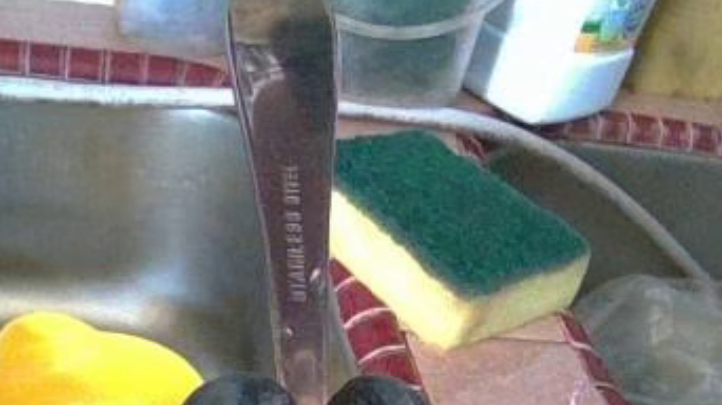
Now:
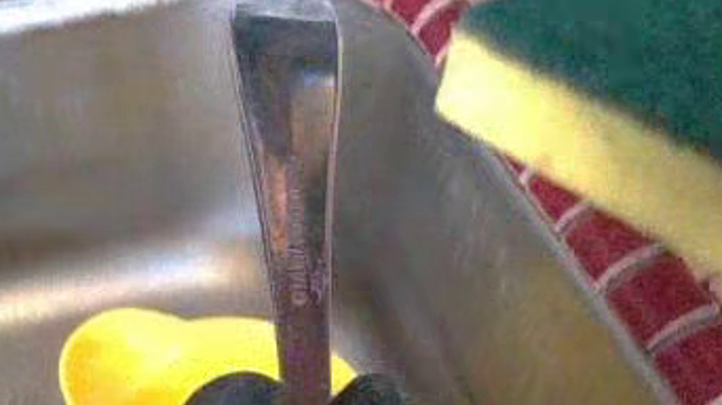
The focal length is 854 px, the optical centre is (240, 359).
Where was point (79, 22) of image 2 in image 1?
[75, 104]
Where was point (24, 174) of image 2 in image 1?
[10, 204]
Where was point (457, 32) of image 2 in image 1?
hidden
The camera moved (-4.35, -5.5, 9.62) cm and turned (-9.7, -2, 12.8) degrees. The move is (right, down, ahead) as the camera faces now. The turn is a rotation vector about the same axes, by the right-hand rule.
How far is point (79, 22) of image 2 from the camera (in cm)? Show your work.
Match in image 1: (75, 104)
Lens distortion: small
Corrected for the turn = (75, 104) rotated by (9.7, 2, -12.8) degrees = (24, -16)
Shift in x = 24 − 79 = -55 px
Pixels from centre = 24 − 240 = -216 px
Depth = (focal length × move right − pixels from centre × move ahead) ÷ shift = (854 × (-4.35) − (-216) × 9.62) ÷ (-55) = (-3714.9 − (-2077.92)) ÷ (-55) = -1636.98 ÷ (-55) = 29.8 cm
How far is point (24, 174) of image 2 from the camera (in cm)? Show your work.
Match in image 1: (10, 204)
Lens distortion: small
Corrected for the turn = (10, 204) rotated by (9.7, 2, -12.8) degrees = (-13, 106)
Shift in y = 106 − 174 = -68 px
Pixels from centre = 106 − 359 = -253 px
Depth = (focal length × move down − pixels from centre × move ahead) ÷ shift = (854 × (-5.5) − (-253) × 9.62) ÷ (-68) = (-4697 − (-2433.86)) ÷ (-68) = -2263.14 ÷ (-68) = 33.3 cm
